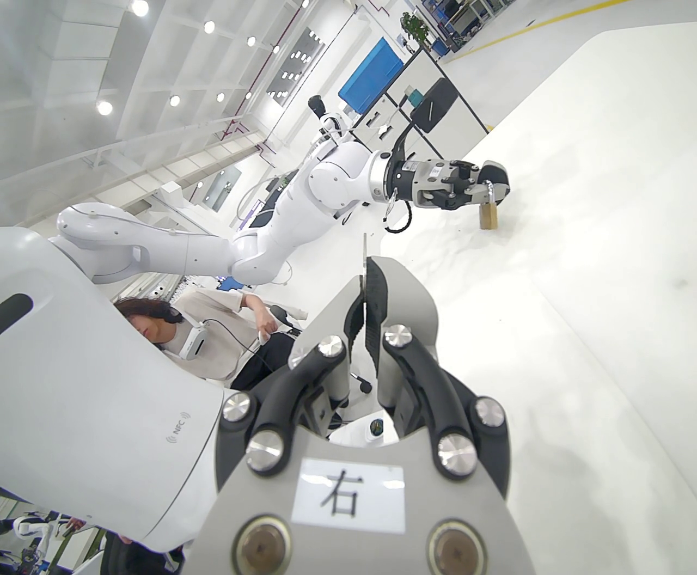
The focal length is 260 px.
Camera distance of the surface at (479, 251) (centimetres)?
38.4 cm
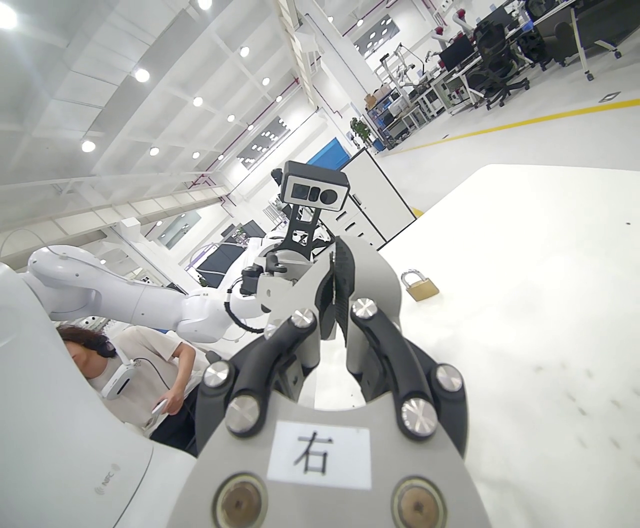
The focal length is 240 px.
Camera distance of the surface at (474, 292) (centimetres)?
33.7 cm
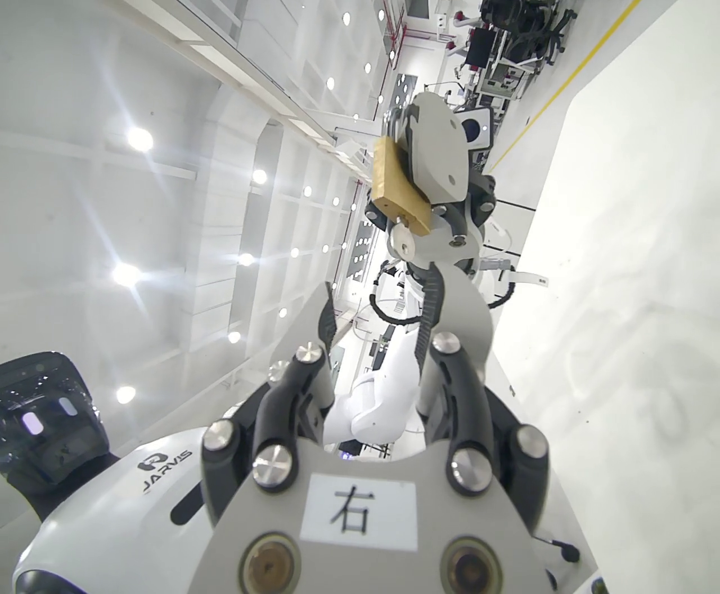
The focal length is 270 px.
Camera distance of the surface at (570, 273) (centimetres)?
40.1 cm
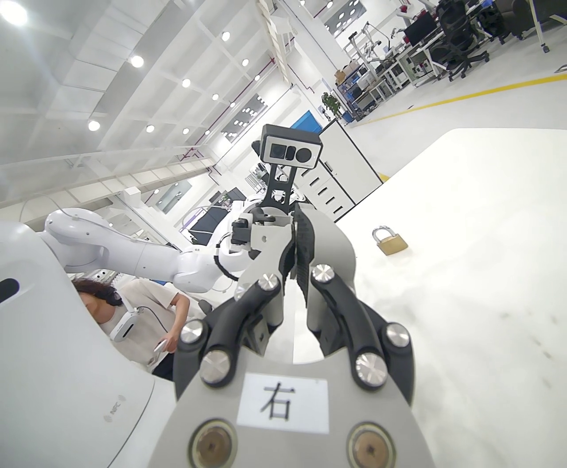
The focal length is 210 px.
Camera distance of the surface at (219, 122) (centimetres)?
645.4 cm
